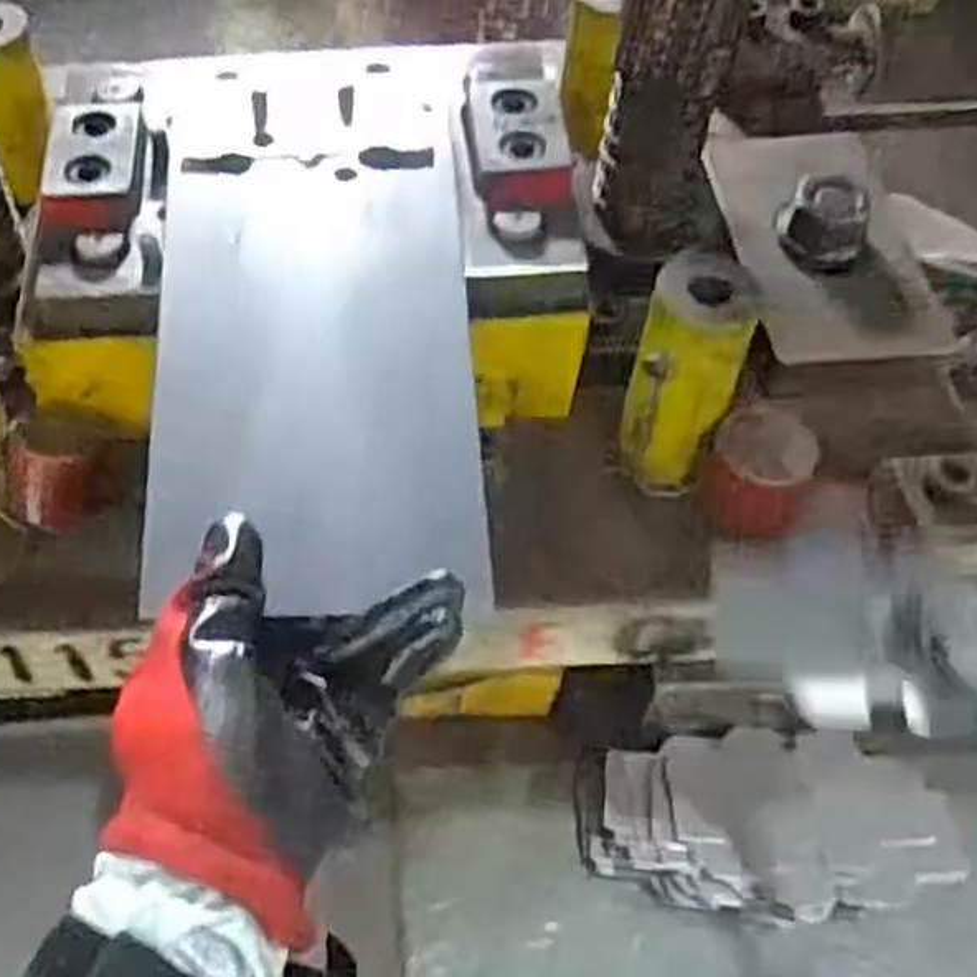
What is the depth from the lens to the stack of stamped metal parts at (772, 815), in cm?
52.1
